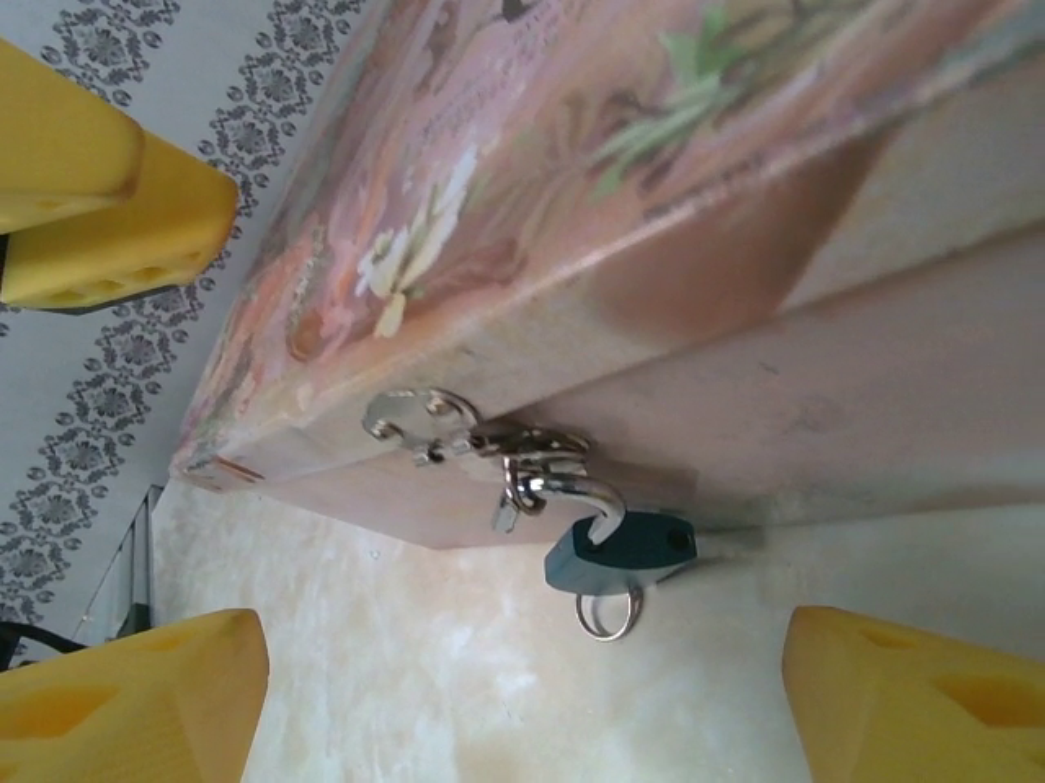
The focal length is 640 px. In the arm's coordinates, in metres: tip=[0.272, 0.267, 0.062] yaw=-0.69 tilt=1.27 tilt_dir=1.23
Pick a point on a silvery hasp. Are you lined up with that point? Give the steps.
Silvery hasp: at (474, 437)
Going straight down, the gripper lands at: (729, 696)
Offset right in the picture ≈ 0.009 m (as if seen from straight overhead; perspective puts the point's pixel left of the landing spot)
Offset up in the picture ≈ 0.022 m
Picture right, in the arm's axes = (cos(yaw), sin(yaw)) = (cos(-0.69), sin(-0.69)) = (0.771, -0.637)
Picture up, in the arm's axes = (-sin(yaw), cos(yaw)) = (0.637, 0.771)
Move = offset right * picture right + offset up * picture up = 0.009 * (0.771, -0.637) + 0.022 * (0.637, 0.771) = (0.021, 0.011) m
Goal = tip + move = (0.272, 0.267) + (0.021, 0.011) = (0.293, 0.278) m
Length of the move = sqrt(0.021^2 + 0.011^2) = 0.024 m
Lined up (within 0.02 m)? 0.024 >= 0.02, so no
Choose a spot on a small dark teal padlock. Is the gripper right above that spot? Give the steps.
Small dark teal padlock: at (619, 552)
Going straight down, the gripper lands at: (729, 696)
Offset right in the picture ≈ -0.002 m
Offset up in the picture ≈ 0.022 m
Picture right, in the arm's axes = (cos(yaw), sin(yaw)) = (cos(-0.69), sin(-0.69)) = (0.771, -0.637)
Picture up, in the arm's axes = (-sin(yaw), cos(yaw)) = (0.637, 0.771)
Move = offset right * picture right + offset up * picture up = -0.002 * (0.771, -0.637) + 0.022 * (0.637, 0.771) = (0.012, 0.018) m
Goal = tip + move = (0.272, 0.267) + (0.012, 0.018) = (0.284, 0.285) m
Length of the move = sqrt(0.012^2 + 0.018^2) = 0.022 m
Lined up (within 0.02 m)? 0.022 >= 0.02, so no
